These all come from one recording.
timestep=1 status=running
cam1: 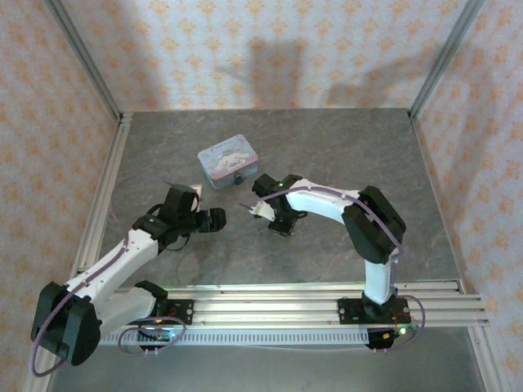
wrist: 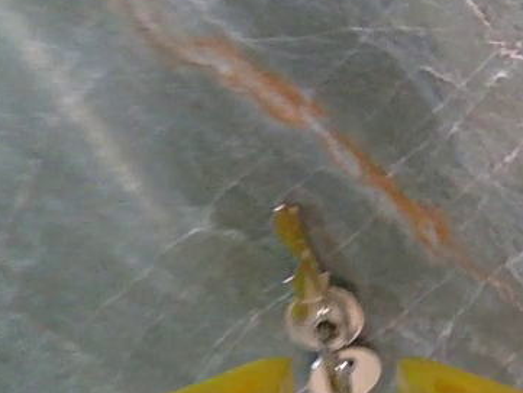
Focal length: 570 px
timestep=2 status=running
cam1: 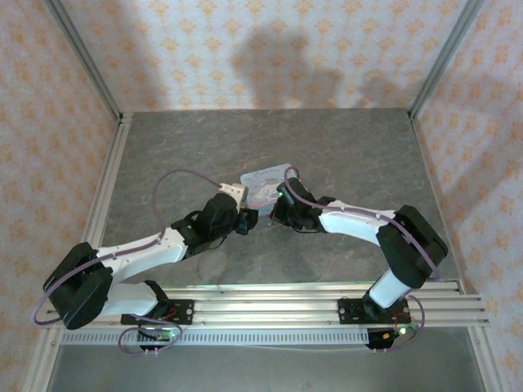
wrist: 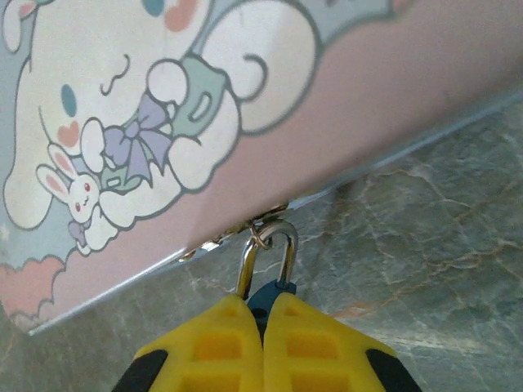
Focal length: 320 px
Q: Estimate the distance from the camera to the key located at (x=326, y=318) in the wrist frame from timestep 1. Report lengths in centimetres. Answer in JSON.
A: {"answer_cm": 10.4}
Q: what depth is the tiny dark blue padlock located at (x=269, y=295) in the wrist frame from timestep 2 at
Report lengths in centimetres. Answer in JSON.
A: {"answer_cm": 9.5}
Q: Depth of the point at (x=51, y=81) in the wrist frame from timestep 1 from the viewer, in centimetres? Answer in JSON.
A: {"answer_cm": 8.7}
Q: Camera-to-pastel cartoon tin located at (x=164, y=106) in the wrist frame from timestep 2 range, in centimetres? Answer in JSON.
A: {"answer_cm": 6.2}
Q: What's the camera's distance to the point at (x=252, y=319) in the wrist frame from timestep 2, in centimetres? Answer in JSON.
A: {"answer_cm": 7.4}
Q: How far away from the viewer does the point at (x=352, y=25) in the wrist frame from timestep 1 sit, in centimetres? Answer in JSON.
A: {"answer_cm": 8.0}
